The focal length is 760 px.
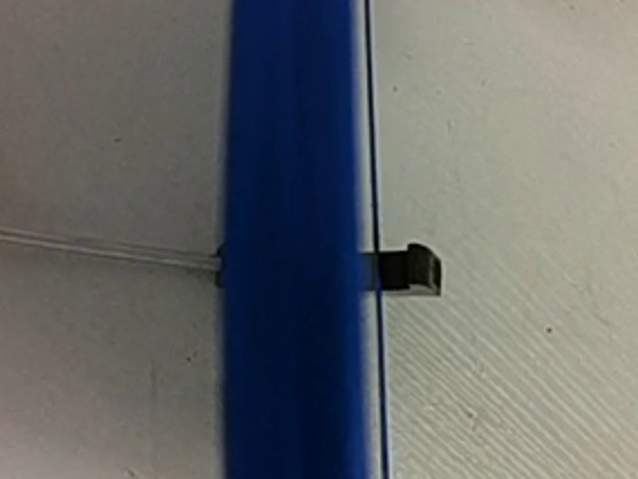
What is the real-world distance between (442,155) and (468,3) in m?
0.078

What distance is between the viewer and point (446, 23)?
0.311 m

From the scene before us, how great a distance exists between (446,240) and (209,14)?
12.1 centimetres

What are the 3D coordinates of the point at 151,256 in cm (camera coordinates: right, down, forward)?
(-5.3, 0.5, 23.5)

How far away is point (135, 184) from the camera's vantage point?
24.0cm

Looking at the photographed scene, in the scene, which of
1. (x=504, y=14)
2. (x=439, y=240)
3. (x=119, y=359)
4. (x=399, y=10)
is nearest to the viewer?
(x=119, y=359)

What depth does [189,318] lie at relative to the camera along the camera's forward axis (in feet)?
0.775

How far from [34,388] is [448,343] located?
0.143 meters

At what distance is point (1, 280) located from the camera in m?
0.216

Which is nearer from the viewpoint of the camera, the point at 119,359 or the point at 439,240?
the point at 119,359

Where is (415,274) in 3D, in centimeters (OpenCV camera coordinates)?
(3.1, 1.1, 24.7)

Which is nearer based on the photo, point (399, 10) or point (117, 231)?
point (117, 231)

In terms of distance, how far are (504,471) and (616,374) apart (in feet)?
0.231

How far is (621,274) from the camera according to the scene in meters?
0.313

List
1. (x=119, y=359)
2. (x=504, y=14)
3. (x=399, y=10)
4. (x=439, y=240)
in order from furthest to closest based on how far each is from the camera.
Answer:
(x=504, y=14) > (x=399, y=10) > (x=439, y=240) > (x=119, y=359)

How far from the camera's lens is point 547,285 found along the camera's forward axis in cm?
29.6

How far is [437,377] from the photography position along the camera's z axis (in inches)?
10.45

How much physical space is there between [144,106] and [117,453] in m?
0.112

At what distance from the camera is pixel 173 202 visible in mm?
244

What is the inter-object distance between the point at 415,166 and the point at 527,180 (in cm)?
5.4

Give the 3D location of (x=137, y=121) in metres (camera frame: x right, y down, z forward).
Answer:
(-0.060, -0.038, 0.246)

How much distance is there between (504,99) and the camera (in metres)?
0.312
